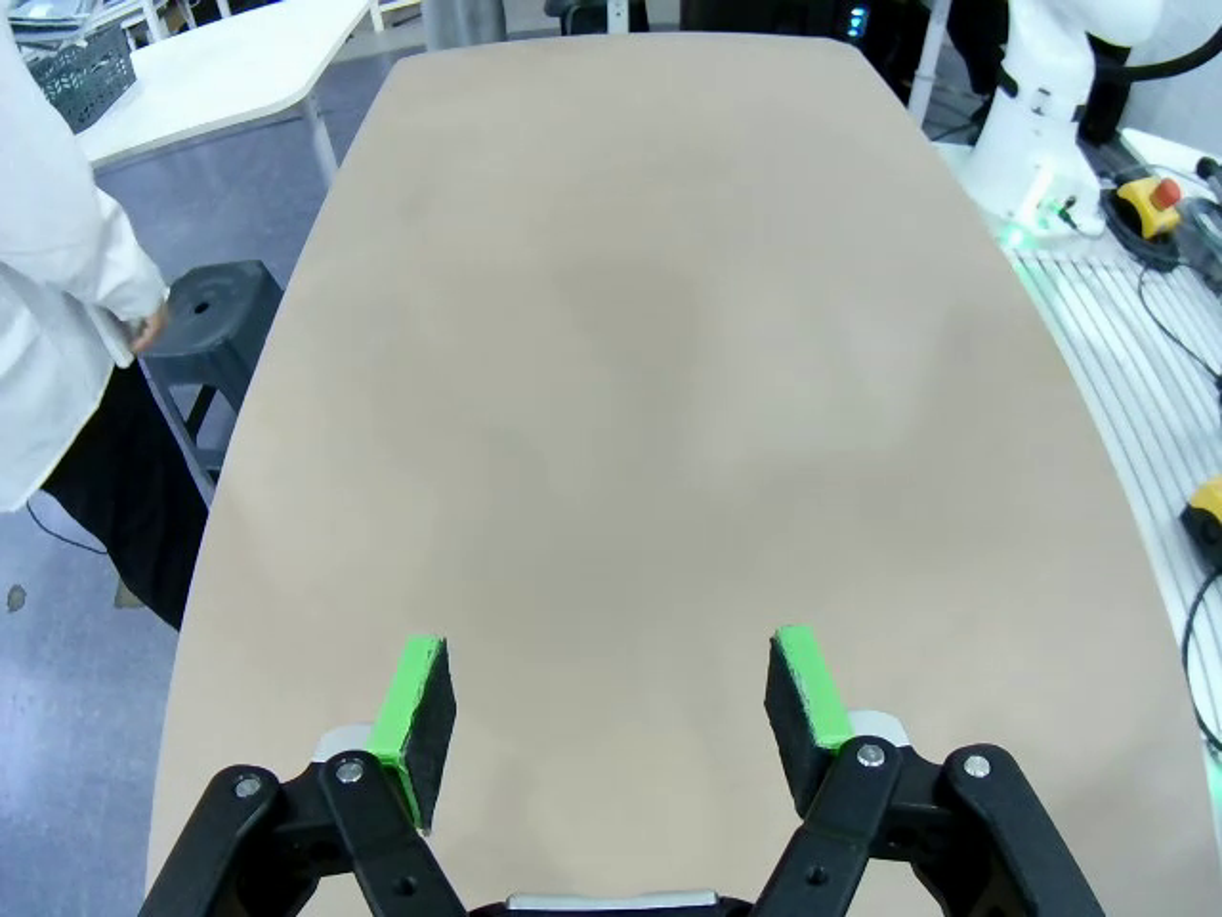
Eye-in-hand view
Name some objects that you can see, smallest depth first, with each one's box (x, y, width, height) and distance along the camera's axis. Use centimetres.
- dark gray plastic basket: [29, 25, 107, 109], 78.1 cm
- white table: [80, 0, 290, 183], 84.6 cm
- dark gray plastic stool: [141, 262, 142, 242], 119.3 cm

